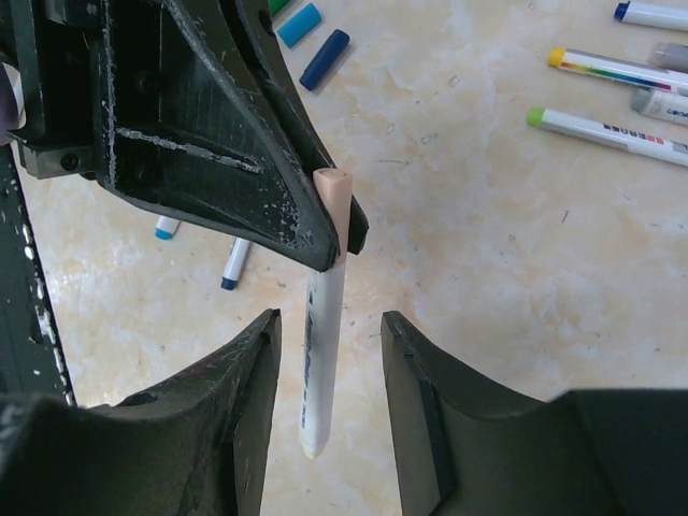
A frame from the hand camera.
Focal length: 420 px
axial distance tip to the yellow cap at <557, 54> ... 16.0 centimetres
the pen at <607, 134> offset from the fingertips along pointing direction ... 11.5 centimetres
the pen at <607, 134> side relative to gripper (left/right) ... right
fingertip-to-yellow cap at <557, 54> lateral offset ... 12.5 centimetres right
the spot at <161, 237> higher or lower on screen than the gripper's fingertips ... higher
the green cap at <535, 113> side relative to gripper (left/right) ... right
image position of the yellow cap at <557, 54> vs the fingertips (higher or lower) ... higher
